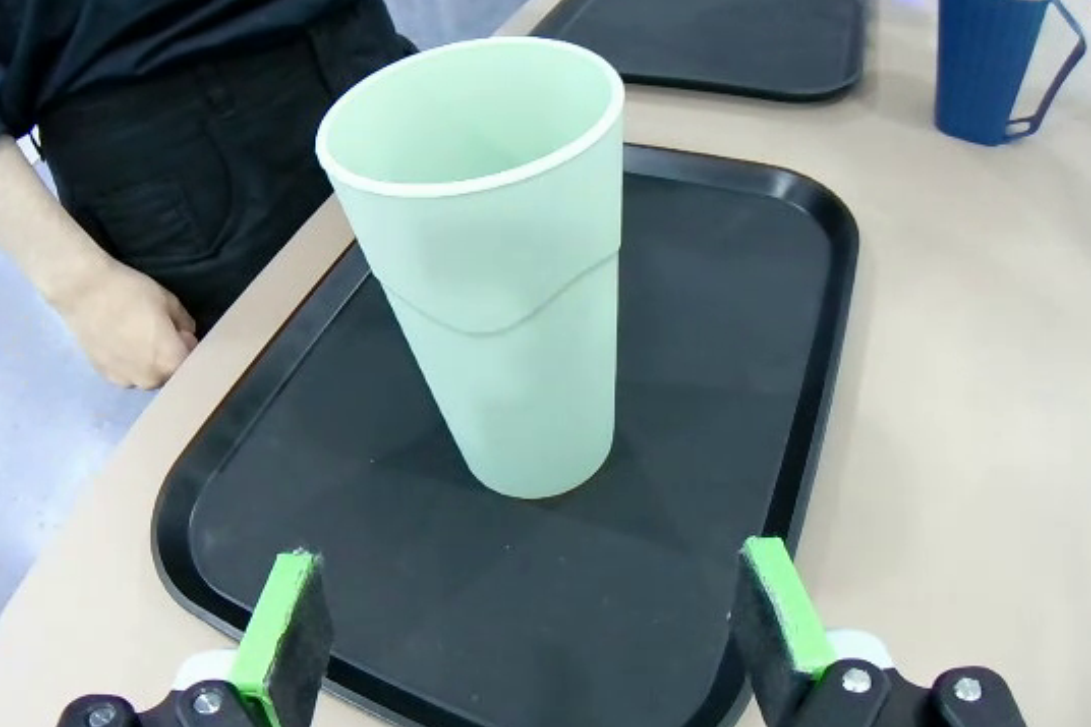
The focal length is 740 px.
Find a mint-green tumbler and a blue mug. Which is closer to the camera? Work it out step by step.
Mint-green tumbler: at (440, 149), depth ≈ 23.4 cm
Blue mug: at (992, 3), depth ≈ 34.2 cm
Comparison: 23.4 < 34.2
Closer to the camera: mint-green tumbler
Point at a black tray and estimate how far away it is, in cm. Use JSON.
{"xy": [752, 21], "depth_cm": 56.0}
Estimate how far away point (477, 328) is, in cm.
21.0
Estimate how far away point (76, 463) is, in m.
1.56
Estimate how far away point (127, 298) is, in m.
0.45
